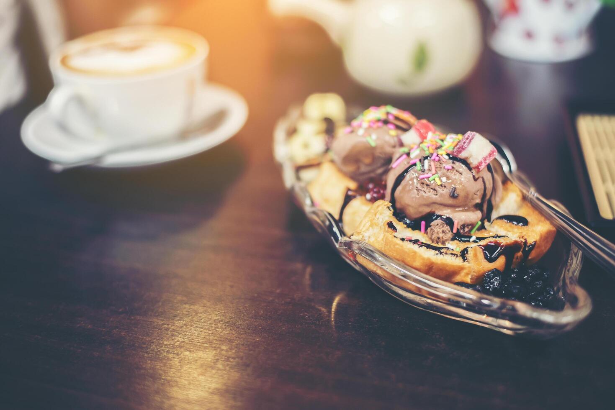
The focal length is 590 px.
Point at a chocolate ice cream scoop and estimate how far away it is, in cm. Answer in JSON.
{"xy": [443, 192], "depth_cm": 29.3}
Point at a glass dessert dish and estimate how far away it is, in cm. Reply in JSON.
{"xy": [440, 289], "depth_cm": 26.8}
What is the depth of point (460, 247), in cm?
28.9
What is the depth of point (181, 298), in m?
0.31
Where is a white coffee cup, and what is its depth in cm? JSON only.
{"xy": [128, 82], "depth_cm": 38.1}
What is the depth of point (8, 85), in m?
0.49
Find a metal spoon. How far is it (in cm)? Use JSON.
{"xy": [147, 144], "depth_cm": 42.6}
